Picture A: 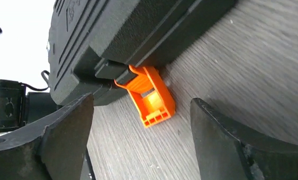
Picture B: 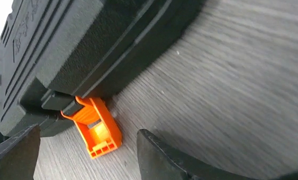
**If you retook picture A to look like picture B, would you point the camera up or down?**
up

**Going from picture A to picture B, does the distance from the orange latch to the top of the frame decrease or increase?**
increase

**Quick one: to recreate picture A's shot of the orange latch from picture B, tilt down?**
yes

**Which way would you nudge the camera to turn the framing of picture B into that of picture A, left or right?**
left

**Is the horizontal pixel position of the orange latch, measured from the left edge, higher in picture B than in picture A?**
no

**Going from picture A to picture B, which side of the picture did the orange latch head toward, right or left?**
left

